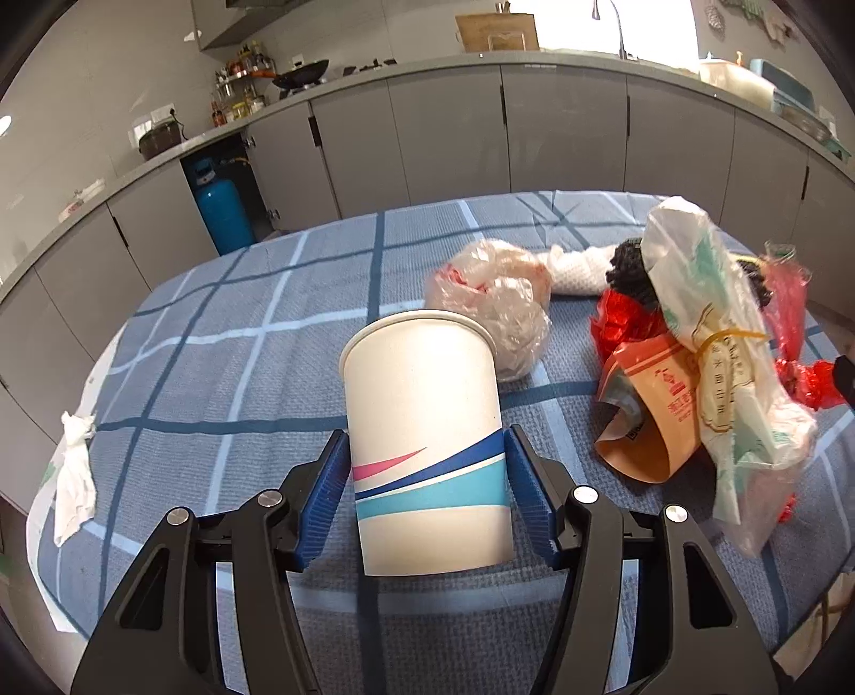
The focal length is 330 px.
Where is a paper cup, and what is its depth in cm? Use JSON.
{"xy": [417, 372], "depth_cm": 10.6}
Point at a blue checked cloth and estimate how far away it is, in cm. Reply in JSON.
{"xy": [220, 392], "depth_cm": 22.3}
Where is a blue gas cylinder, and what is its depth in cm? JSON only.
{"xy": [218, 199], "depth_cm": 131.3}
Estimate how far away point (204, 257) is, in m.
1.249
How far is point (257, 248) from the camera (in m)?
0.413
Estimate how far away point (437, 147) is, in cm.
108.0
